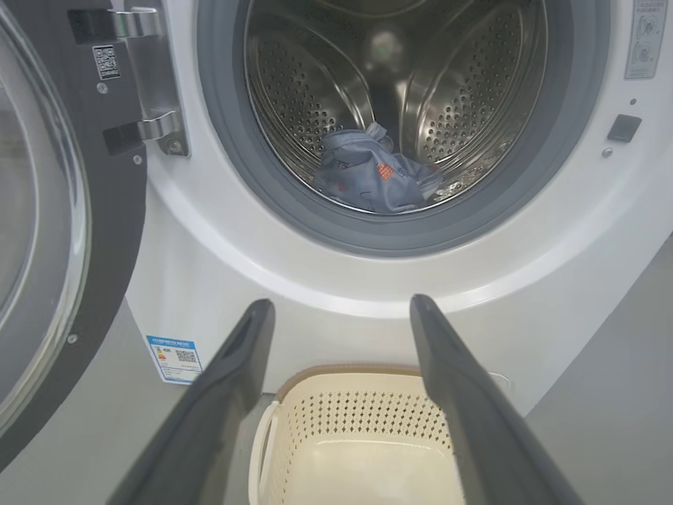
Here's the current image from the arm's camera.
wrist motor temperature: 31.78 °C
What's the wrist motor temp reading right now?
The wrist motor is at 31.78 °C.

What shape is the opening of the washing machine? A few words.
Round, like a circle

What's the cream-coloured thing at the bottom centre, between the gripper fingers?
It's a plastic basket with small holes in its side.

does point (90, 221) sit closer to the lens than point (71, 50) does
Yes or no?
No

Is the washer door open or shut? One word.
Open

